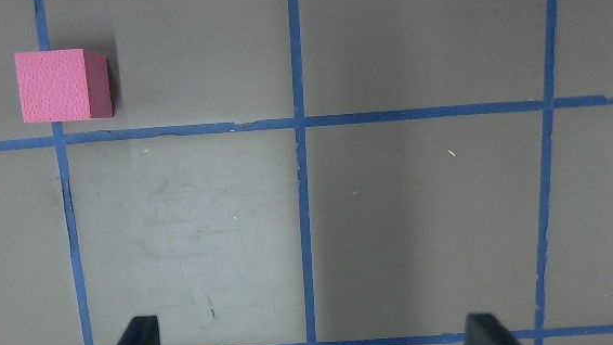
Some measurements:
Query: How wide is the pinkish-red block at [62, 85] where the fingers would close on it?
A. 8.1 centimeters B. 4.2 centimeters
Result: A
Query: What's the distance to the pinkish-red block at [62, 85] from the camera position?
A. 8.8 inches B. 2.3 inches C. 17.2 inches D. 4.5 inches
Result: C
